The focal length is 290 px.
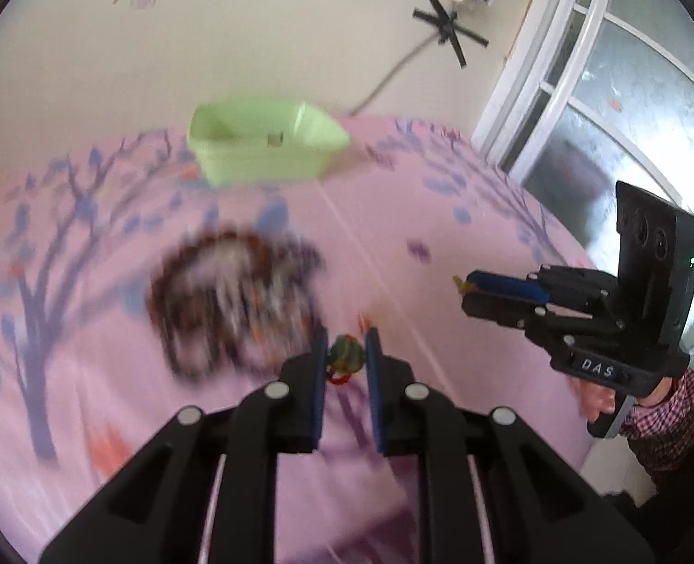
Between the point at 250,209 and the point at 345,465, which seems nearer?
the point at 345,465

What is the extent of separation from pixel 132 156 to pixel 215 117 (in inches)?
4.90

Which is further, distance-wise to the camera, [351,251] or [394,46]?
[394,46]

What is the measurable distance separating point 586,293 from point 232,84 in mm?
467

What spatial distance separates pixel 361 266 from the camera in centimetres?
23.7

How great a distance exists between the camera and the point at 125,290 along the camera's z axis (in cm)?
16.2

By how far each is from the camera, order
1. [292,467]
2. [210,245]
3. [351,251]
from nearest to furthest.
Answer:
[292,467] < [210,245] < [351,251]

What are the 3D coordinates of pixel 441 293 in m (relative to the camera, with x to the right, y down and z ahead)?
(0.082, 0.010, 0.241)

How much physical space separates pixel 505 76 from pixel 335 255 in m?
0.68

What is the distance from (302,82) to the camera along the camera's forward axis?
0.36 metres

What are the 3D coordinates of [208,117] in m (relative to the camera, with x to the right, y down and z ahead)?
(-0.182, -0.215, 0.299)

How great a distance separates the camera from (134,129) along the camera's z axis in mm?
277

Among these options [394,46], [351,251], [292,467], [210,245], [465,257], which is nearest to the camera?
[292,467]

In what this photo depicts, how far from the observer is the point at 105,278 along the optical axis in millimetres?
161

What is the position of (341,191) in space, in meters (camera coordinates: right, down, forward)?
(-0.006, -0.099, 0.303)

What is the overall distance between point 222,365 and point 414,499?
0.14 metres

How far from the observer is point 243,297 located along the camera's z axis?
0.620 feet

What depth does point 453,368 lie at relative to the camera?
7.76 inches

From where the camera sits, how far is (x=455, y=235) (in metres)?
0.30

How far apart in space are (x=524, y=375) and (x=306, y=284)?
20.3 cm

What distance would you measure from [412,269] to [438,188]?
0.615ft

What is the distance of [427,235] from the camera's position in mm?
289

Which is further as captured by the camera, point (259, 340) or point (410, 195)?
point (410, 195)
